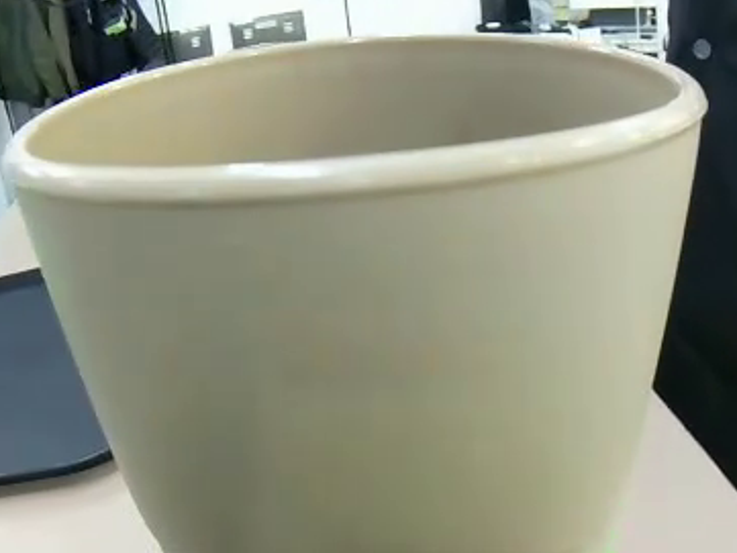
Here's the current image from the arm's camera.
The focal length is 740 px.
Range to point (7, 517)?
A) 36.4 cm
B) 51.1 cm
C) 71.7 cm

A

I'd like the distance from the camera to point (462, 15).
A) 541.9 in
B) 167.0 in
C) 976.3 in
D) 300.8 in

B

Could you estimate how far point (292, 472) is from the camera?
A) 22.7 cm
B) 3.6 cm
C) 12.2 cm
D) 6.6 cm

D

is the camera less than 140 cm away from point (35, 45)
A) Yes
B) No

B

